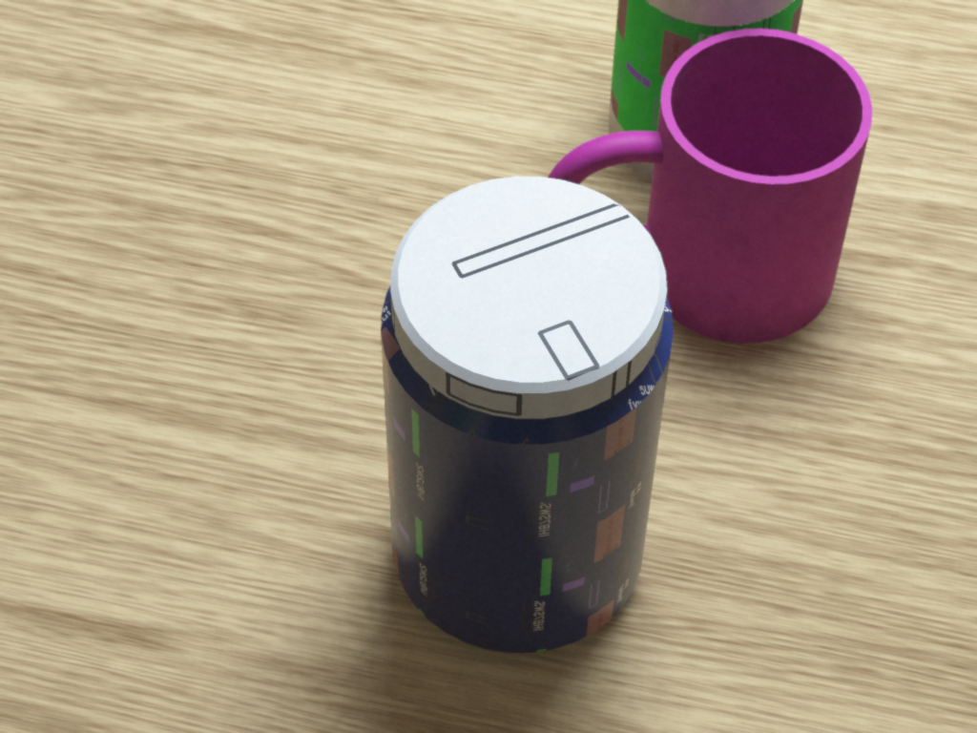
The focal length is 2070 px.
> The jar width?
Close to 74 millimeters.
> Tell me how far into the scene the mug sits, measured from the camera.
Around 641 millimeters.
> How far is the jar from me, looking through this camera?
Roughly 517 millimeters from the viewpoint.
> Distance, the jar @ [523, 409] to the mug @ [734, 221]?
About 152 millimeters, straight-line.
